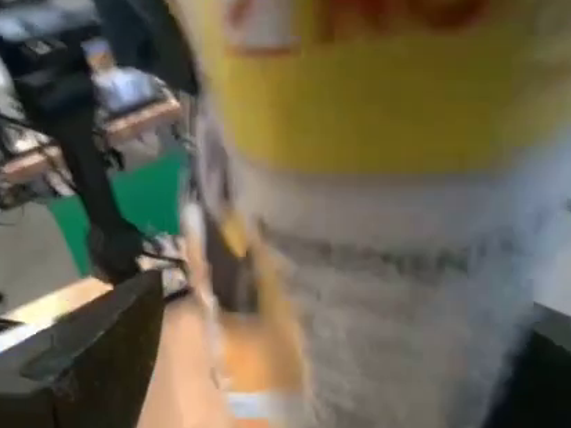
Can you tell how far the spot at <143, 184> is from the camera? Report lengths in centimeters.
about 183.6 cm
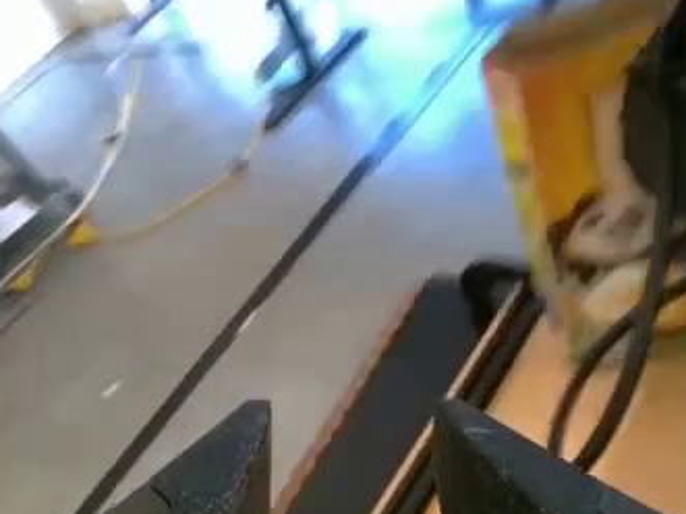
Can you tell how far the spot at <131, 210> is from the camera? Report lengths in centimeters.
about 288.5 cm
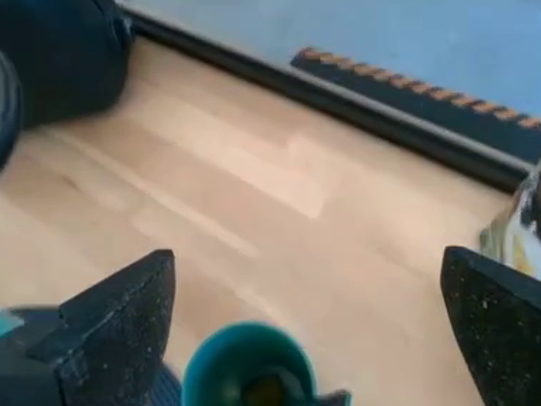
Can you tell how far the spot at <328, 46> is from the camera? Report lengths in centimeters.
about 158.1 cm
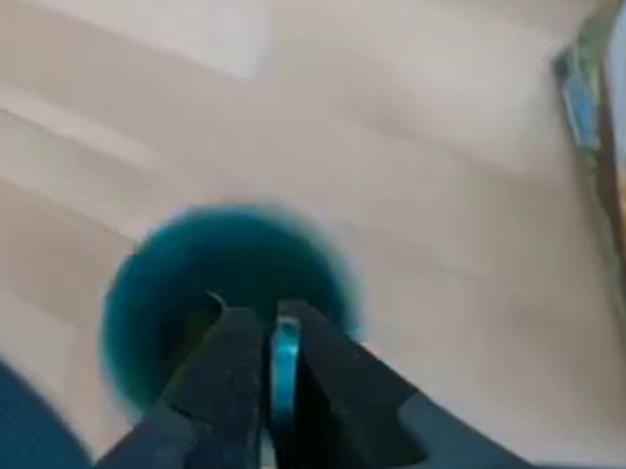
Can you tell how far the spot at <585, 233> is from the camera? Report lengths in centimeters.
about 32.2 cm
